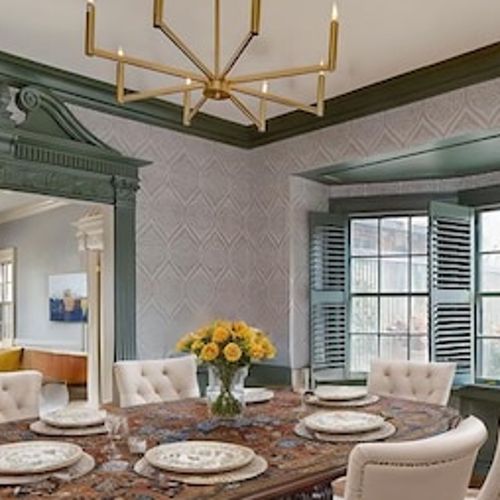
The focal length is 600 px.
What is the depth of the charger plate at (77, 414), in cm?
234.4
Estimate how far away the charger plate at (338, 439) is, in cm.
223.6
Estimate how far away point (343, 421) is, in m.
2.361
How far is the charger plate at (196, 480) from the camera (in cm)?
173.9
